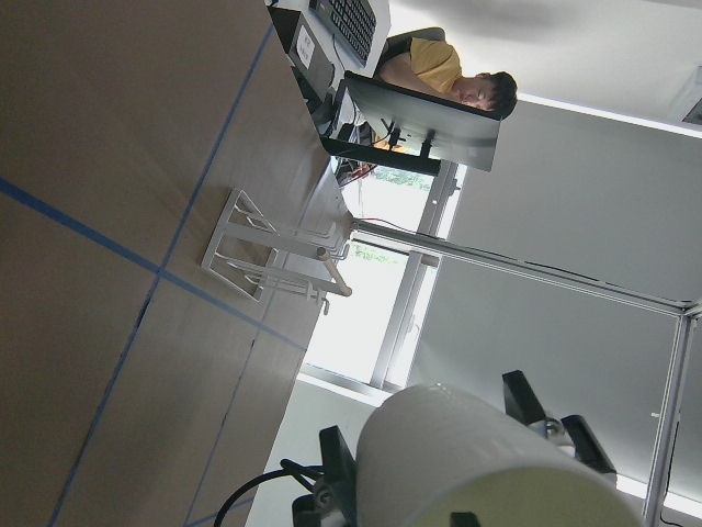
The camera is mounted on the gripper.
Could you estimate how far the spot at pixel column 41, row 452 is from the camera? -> 21.2 in
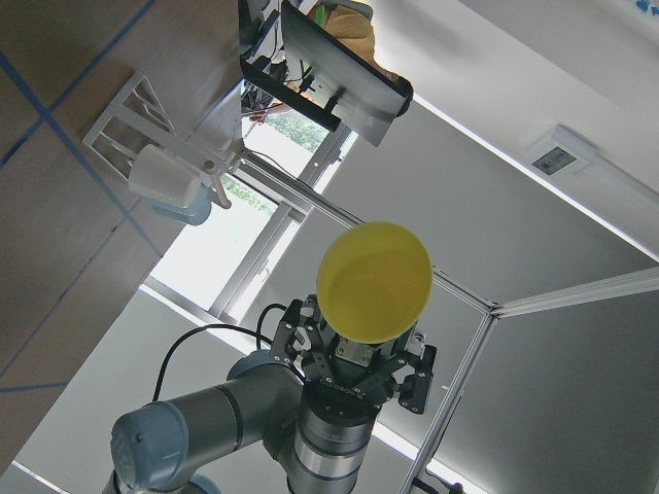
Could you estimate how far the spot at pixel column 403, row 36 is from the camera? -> 98.2 in
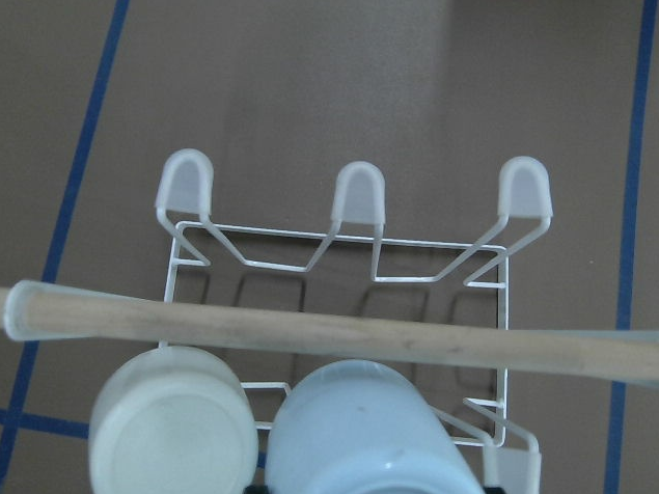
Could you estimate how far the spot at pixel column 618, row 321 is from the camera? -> 13.1 in
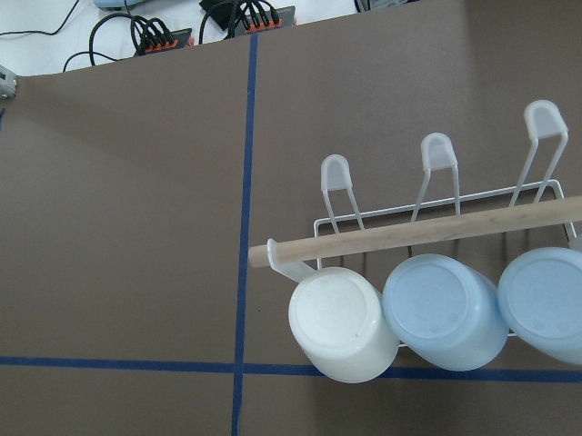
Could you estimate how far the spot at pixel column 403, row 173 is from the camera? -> 16.9 in
